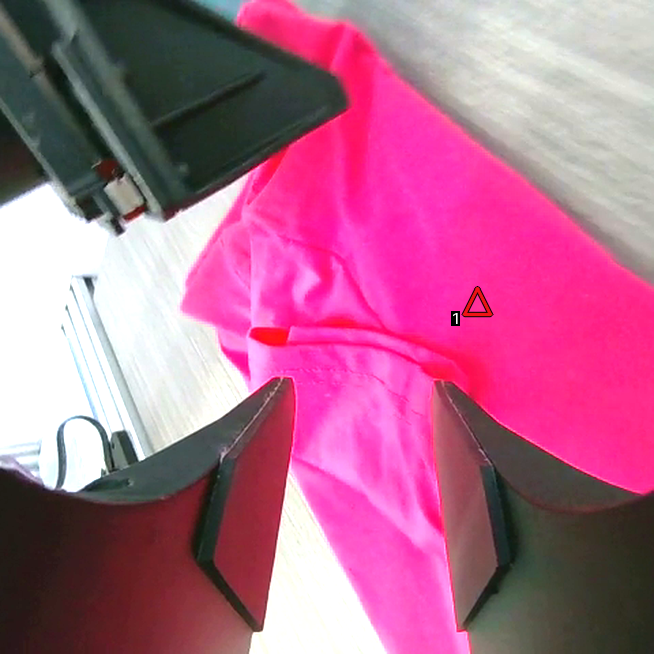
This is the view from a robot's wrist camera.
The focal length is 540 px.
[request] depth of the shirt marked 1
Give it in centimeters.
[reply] approx. 18.7 cm
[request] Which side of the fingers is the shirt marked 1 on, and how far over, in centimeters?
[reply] 4.0 cm to the right
